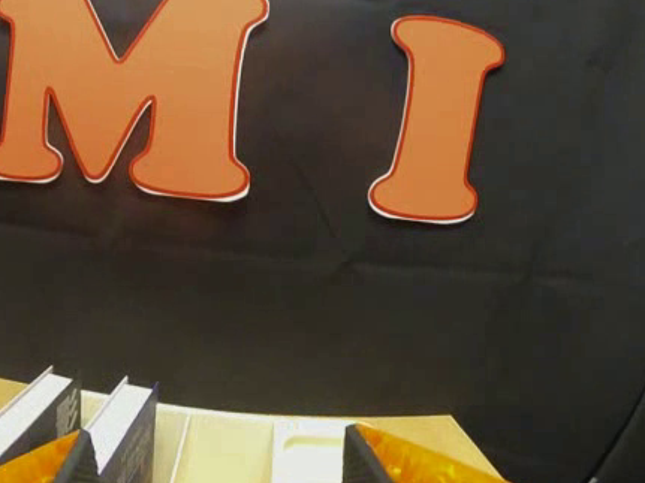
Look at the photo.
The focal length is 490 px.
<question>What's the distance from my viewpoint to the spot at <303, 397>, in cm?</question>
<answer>67.1 centimeters</answer>
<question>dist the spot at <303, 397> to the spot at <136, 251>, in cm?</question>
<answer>33.7 centimeters</answer>
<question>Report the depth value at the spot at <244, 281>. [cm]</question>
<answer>59.3 centimeters</answer>
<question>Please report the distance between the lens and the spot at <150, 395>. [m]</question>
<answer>0.327 meters</answer>
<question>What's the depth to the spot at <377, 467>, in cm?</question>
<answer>12.2 centimeters</answer>
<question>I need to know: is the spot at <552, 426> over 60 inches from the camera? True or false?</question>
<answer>false</answer>
